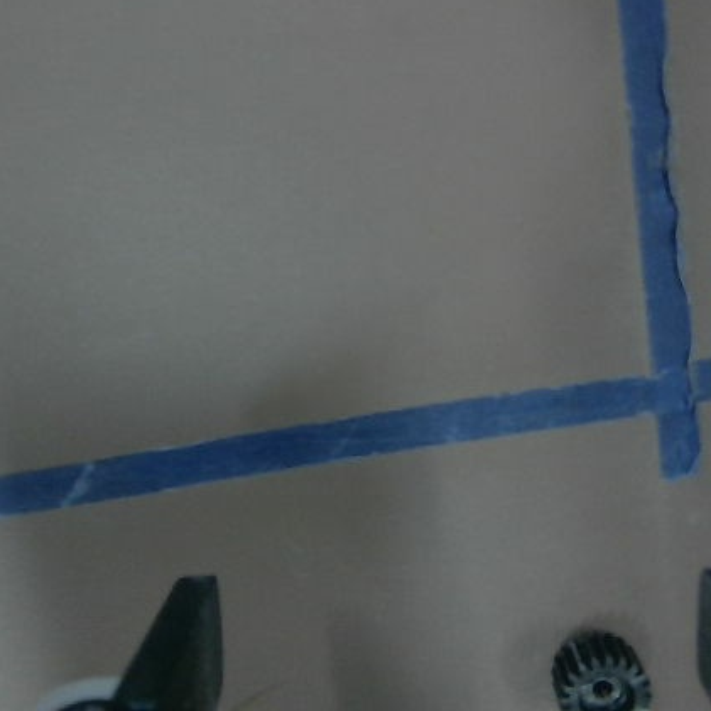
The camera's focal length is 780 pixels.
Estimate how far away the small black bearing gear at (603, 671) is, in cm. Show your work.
True span ≈ 2.2 cm
Edges: (553, 671), (644, 671)
Apparent span = 644 - 553 = 91 px
Depth = focal length · true span / apparent span = 780 · 2.2 / 91 = 18.9 cm
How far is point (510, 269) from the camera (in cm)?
17.7
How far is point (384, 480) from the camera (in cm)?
18.4
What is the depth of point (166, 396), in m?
0.180
